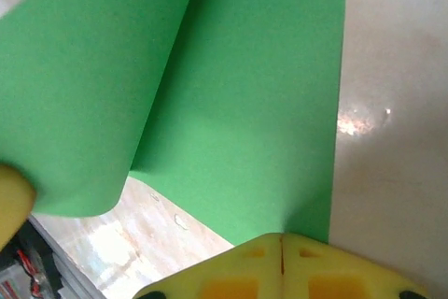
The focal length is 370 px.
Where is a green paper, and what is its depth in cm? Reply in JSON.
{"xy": [74, 61], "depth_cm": 7.3}
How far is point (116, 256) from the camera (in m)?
0.20
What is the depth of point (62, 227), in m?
0.27
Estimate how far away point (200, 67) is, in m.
0.09
